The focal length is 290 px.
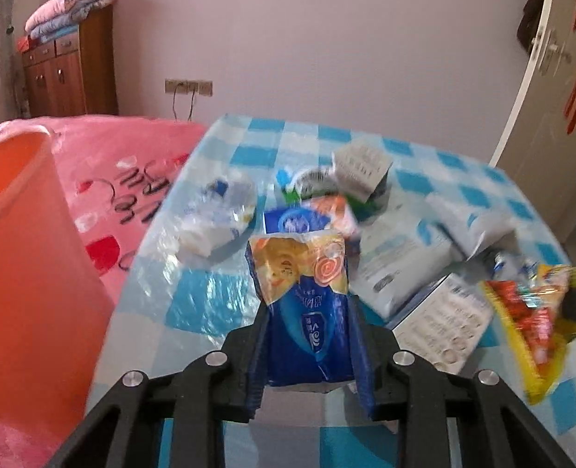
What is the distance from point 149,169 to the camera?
0.523 meters

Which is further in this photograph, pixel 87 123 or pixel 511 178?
pixel 511 178

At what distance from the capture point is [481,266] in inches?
10.39

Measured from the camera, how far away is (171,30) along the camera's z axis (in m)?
1.247

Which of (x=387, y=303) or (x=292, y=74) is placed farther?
(x=292, y=74)

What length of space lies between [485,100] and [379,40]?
64.0 centimetres

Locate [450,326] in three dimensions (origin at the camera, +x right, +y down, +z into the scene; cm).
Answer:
(11.3, 6.6, 16.9)

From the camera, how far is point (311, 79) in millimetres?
1314

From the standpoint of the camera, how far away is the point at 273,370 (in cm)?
10.5

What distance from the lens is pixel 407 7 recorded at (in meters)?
0.927

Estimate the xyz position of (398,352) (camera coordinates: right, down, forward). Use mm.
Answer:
(34, 37, 79)

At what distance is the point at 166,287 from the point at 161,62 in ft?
5.766

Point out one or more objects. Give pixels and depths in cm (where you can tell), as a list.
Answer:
- blue tissue pack (303, 301): 11.4 cm
- tabletop (295, 463): 12.7 cm
- orange bin (13, 264)
- pink cover (128, 161): 53.7 cm

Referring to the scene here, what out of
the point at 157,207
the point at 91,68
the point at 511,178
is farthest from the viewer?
the point at 91,68

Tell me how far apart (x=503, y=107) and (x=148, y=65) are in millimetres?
2106

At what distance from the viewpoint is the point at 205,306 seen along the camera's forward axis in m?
0.200

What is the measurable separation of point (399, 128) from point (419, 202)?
123.7 centimetres

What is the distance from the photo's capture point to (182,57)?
1359 millimetres
